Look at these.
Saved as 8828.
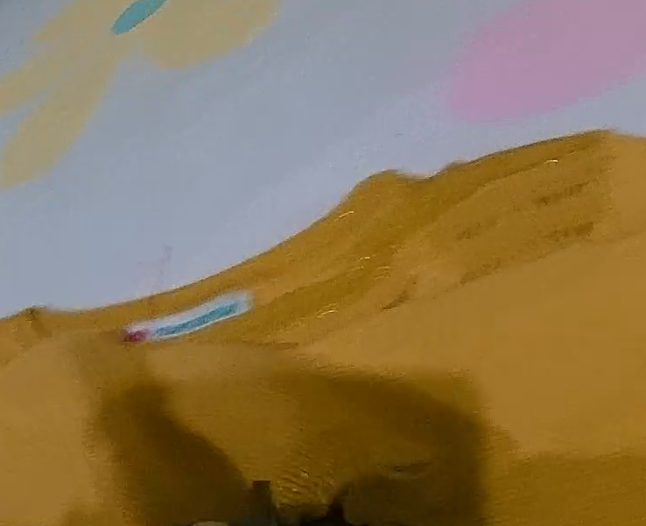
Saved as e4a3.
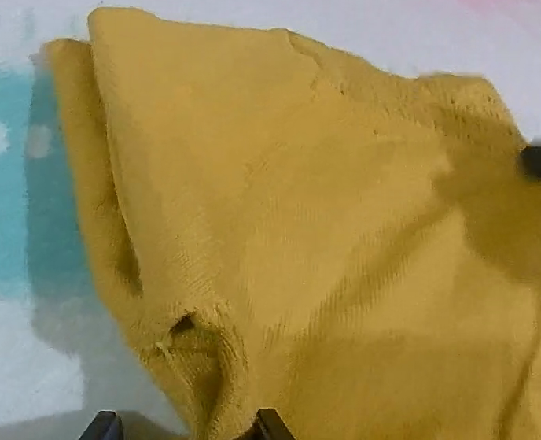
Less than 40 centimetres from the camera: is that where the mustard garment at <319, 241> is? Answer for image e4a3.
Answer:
Yes
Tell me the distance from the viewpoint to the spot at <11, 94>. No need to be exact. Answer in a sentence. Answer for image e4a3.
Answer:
Its depth is about 21 centimetres.
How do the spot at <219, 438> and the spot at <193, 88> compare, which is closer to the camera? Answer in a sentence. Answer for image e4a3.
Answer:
That would be the spot at <219, 438>.
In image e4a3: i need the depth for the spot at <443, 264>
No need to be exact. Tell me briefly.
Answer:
Approximately 22 centimetres.
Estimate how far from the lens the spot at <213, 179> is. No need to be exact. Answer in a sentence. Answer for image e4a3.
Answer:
The depth is 19 centimetres.
